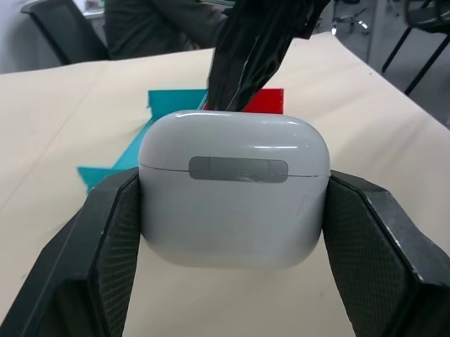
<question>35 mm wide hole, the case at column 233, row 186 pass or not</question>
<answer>No.</answer>
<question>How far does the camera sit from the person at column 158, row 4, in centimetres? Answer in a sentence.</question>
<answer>The estimated depth of the person at column 158, row 4 from the camera is 90.1 cm.</answer>
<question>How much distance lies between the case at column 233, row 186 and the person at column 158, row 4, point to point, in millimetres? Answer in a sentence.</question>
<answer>The segment joining the case at column 233, row 186 and the person at column 158, row 4 has a length of 931 mm.</answer>
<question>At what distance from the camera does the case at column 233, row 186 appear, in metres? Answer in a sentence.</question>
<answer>In camera coordinates, the case at column 233, row 186 has a depth of 0.085 m.</answer>
